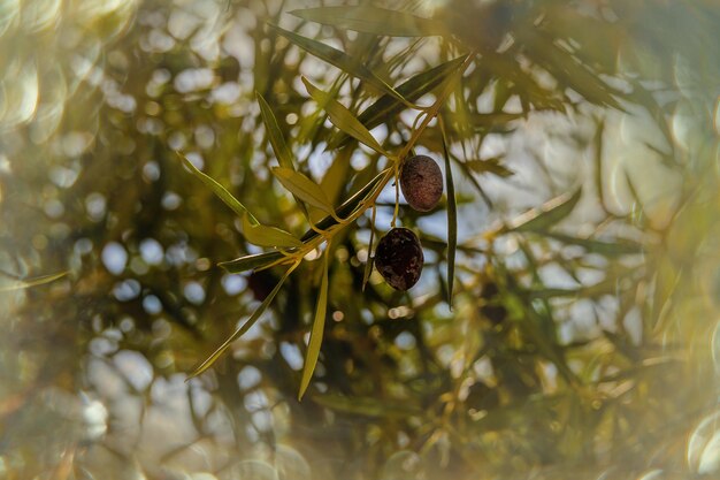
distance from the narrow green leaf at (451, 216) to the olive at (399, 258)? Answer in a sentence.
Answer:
The distance from the narrow green leaf at (451, 216) to the olive at (399, 258) is 2.6 cm.
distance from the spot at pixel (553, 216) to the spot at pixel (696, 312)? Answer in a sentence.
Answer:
The distance from the spot at pixel (553, 216) to the spot at pixel (696, 312) is 6.8 cm.
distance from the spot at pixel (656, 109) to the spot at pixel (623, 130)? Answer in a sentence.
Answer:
The distance from the spot at pixel (656, 109) to the spot at pixel (623, 130) is 2.2 cm.
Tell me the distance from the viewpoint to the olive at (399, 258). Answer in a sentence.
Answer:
The camera sees the olive at (399, 258) at a depth of 31.3 cm.
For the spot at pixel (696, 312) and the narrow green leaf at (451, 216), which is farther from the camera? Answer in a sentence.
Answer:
Between the spot at pixel (696, 312) and the narrow green leaf at (451, 216), the greater distance from the camera belongs to the spot at pixel (696, 312).
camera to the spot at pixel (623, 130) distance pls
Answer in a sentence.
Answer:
The camera sees the spot at pixel (623, 130) at a depth of 43.0 cm.
